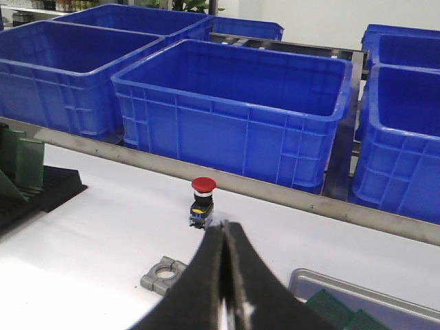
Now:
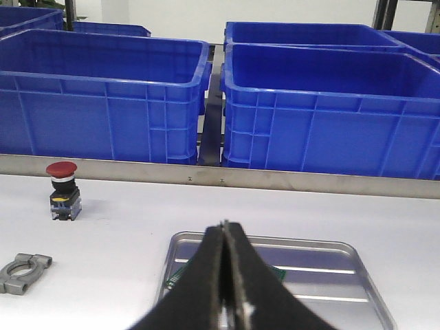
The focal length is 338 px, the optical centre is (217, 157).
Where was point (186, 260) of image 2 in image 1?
[305, 301]
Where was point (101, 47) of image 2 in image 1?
[243, 60]
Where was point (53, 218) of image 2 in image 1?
[189, 224]
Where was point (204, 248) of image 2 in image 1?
on the gripper
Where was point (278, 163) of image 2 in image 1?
[414, 211]
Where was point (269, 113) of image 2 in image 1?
[414, 158]
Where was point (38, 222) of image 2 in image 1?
[178, 224]
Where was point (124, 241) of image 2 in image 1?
hidden
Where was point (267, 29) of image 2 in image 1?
[420, 45]
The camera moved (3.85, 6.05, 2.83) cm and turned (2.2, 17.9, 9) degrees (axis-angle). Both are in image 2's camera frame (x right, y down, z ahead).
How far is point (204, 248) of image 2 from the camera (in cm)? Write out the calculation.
Match in image 1: it moves with the camera, so can't triangulate
Estimated depth: about 9.6 cm
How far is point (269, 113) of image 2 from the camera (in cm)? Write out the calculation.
Match in image 1: (414, 158)
Lens distortion: small
Without the rotation = (414, 158) rotated by (-2.2, -17.9, -9) degrees = (290, 151)
Shift in y = 151 - 113 = 38 px
Pixels from centre = 151 - 157 = -6 px
Depth = (focal length * move down - pixels from centre * move ahead) / shift = (338 * 6.05 - (-6) * 2.83) / 38 = (2044.9 - (-16.98)) / 38 = 2061.88 / 38 = 54.3 cm
